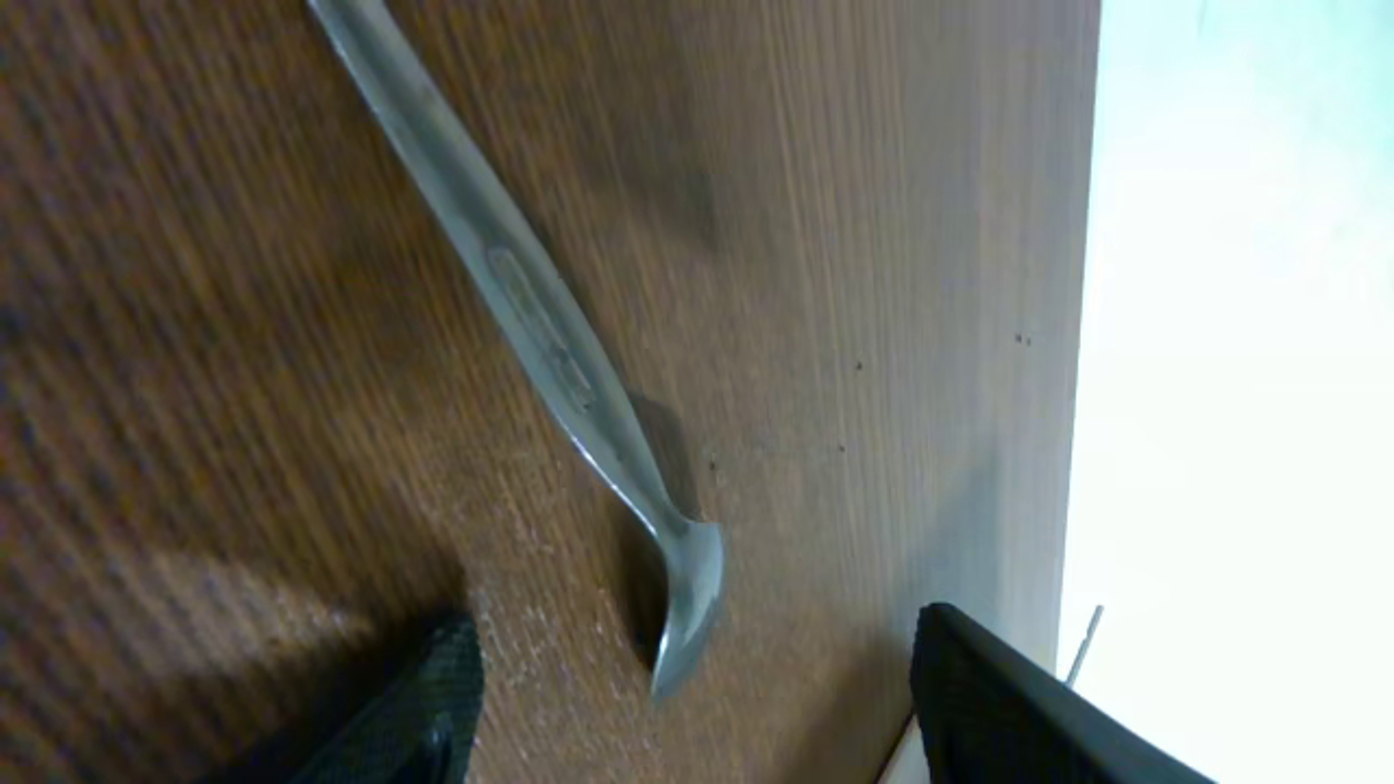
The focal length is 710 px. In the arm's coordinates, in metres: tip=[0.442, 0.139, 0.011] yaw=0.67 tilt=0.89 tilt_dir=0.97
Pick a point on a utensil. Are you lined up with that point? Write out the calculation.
Utensil: at (556, 349)
Going straight down, the gripper lands at: (565, 581)
Gap right in the picture ≈ -0.007 m
Gap up in the picture ≈ 0.039 m
Picture right, in the arm's axes = (cos(yaw), sin(yaw)) = (cos(0.67), sin(0.67)) = (0.784, 0.621)
Picture up, in the arm's axes = (-sin(yaw), cos(yaw)) = (-0.621, 0.784)
Move = gap right × picture right + gap up × picture up = -0.007 × (0.784, 0.621) + 0.039 × (-0.621, 0.784) = (-0.030, 0.026) m
New position = tip + move = (0.442, 0.139) + (-0.030, 0.026) = (0.412, 0.165) m
Distance to move = √((-0.030)² + 0.026²) = 0.040 m
Lined up (within 0.02 m)? 0.040 ≥ 0.02, so no
